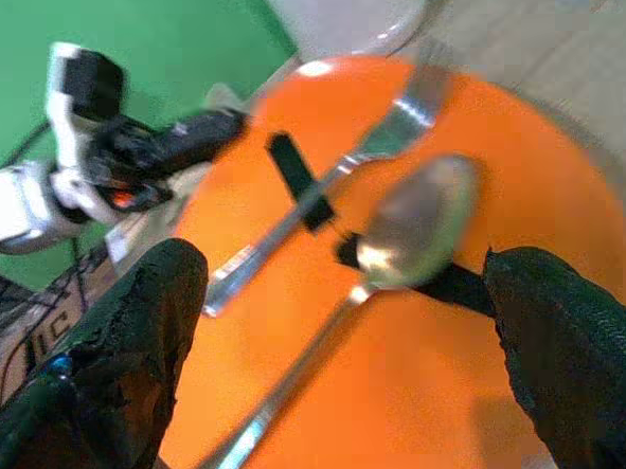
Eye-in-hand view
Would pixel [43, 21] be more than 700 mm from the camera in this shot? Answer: No.
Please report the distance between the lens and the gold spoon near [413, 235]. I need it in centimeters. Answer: Roughly 18.7 cm.
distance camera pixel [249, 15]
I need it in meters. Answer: Roughly 0.373 m.
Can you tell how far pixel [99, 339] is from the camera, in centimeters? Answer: Roughly 6.3 cm.
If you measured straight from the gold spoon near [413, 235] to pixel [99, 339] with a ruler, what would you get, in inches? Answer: Roughly 5.7 in.
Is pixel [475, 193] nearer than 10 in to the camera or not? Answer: Yes.
